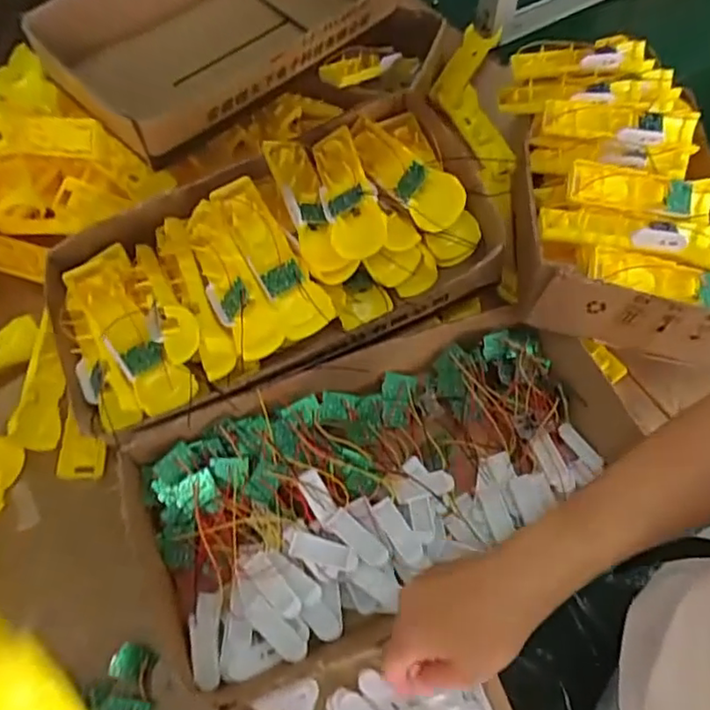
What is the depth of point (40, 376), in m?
0.595
